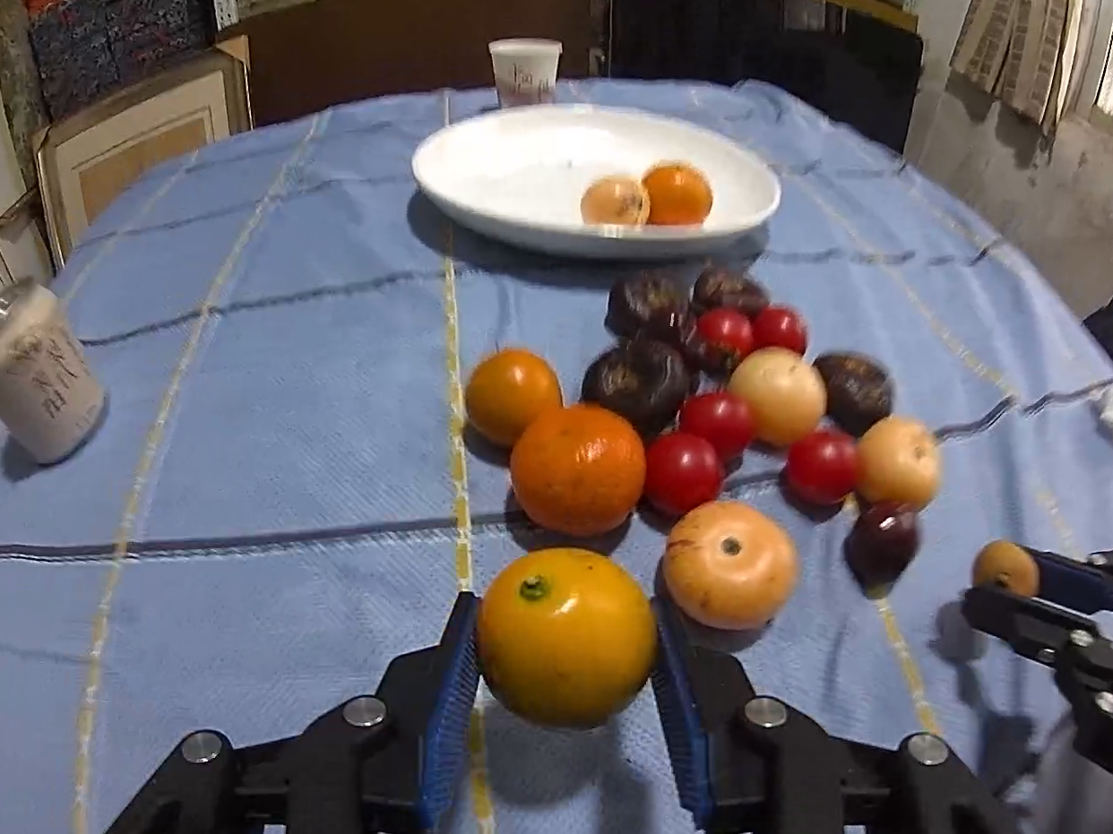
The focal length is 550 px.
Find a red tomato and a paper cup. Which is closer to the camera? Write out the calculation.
Red tomato: pixel (722, 418), depth: about 20.4 cm
Paper cup: pixel (523, 66), depth: about 42.2 cm
Comparison: 20.4 < 42.2
Answer: red tomato
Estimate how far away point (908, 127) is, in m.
1.241
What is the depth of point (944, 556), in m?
0.191
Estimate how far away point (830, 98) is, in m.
1.140
